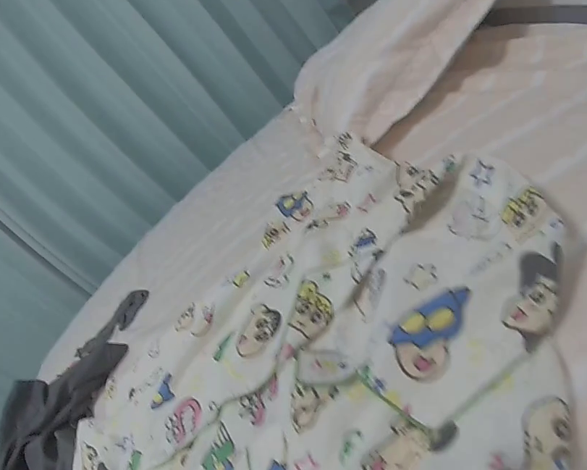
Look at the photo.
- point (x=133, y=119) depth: 155.7 centimetres.
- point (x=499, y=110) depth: 36.2 centimetres.
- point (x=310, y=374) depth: 25.2 centimetres.
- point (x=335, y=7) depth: 150.1 centimetres.
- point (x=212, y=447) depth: 28.6 centimetres.
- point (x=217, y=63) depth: 151.4 centimetres.
